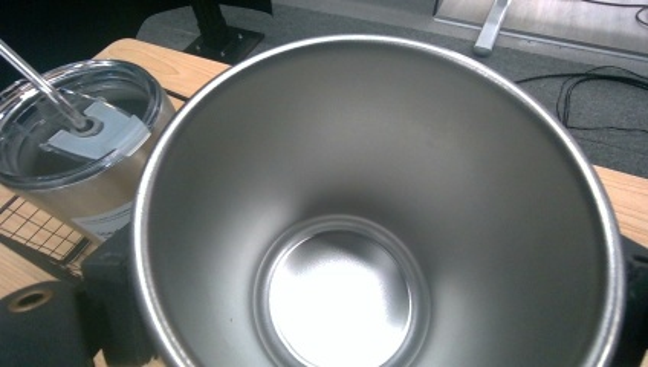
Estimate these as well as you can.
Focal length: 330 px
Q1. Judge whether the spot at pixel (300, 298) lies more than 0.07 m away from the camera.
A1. yes

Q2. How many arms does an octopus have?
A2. An octopus has eight arms.

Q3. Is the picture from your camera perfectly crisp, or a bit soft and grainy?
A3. The picture is a bit soft and grainy.

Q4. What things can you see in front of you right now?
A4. I can see an open metal container, a tumbler with a clear lid and a straw, a wooden tabletop, some wire mesh, and black cables on a grey carpet.

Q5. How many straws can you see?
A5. Just one.

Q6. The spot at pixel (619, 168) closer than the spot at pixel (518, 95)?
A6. no

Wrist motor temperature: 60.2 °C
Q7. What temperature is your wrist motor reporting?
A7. My wrist motor is reporting 60.2 °C.

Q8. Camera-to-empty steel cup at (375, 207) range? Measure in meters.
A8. approximately 0.121 m

